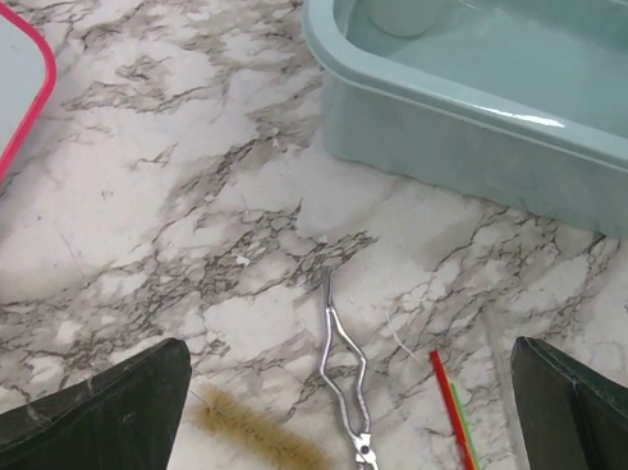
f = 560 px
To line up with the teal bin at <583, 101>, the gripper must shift right.
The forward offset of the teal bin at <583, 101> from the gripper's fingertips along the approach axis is 31.4 centimetres.
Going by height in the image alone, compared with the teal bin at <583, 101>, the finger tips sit lower.
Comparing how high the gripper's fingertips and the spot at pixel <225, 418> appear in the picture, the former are higher.
